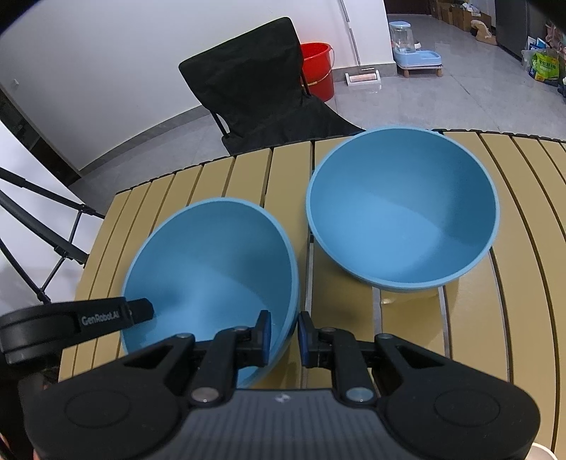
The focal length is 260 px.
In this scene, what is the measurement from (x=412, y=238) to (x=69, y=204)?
825 mm

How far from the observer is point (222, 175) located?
13.46 inches

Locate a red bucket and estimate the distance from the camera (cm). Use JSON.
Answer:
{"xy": [318, 67], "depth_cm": 98.1}

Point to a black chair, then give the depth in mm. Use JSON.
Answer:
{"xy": [262, 85], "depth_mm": 647}

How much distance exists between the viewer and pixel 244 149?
734 millimetres

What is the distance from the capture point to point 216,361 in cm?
7.0

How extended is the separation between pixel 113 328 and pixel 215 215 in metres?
0.104

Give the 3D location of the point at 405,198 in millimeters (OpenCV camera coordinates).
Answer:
(113, -55, 222)

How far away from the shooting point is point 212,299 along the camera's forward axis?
19.9cm

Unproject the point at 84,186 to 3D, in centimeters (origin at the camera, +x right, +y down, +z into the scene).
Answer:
(-182.6, -64.4, 182.5)

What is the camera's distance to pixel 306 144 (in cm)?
31.7

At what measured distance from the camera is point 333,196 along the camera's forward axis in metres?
0.208

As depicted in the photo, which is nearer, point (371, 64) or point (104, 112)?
point (371, 64)

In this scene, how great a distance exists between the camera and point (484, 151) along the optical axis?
23.0cm

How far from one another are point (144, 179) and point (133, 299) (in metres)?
1.531

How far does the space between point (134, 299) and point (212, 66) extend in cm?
67.3

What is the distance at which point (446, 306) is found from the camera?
0.180m

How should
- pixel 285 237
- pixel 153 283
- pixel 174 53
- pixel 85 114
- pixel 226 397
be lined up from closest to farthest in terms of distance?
1. pixel 226 397
2. pixel 285 237
3. pixel 153 283
4. pixel 174 53
5. pixel 85 114
